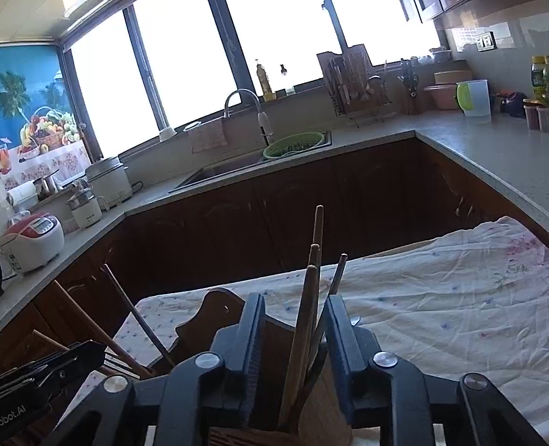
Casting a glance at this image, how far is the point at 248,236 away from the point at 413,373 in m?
1.344

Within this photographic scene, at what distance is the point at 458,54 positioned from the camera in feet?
4.554

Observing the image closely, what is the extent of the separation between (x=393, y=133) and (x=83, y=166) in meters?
2.137

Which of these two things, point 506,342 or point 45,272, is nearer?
point 506,342

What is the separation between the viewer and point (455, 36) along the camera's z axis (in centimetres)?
134.1

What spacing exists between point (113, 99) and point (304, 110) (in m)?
1.465

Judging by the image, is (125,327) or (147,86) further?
(147,86)

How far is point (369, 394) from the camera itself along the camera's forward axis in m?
0.070

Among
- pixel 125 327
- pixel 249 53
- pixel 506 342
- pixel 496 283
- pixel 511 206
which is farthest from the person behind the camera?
pixel 249 53

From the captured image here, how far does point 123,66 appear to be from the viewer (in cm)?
185.1

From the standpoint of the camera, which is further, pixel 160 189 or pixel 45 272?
pixel 160 189

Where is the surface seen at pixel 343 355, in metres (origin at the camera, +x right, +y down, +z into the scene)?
(0.020, 0.039, 0.082)

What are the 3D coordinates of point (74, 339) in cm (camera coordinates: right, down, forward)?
(-81.0, 46.3, 97.9)

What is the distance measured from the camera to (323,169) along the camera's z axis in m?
1.220

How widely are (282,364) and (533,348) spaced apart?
0.277m

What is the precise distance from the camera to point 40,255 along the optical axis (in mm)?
1005

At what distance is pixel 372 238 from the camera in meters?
1.307

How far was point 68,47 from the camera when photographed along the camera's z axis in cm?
176.7

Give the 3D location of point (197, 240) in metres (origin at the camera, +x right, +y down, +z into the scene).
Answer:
(-0.373, 0.083, 1.457)

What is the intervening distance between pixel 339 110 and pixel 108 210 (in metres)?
1.417

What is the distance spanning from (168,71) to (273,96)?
826 mm

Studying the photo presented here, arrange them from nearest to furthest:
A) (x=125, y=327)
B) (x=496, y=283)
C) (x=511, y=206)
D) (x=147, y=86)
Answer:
(x=496, y=283) → (x=511, y=206) → (x=125, y=327) → (x=147, y=86)

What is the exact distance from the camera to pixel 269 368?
0.213 m
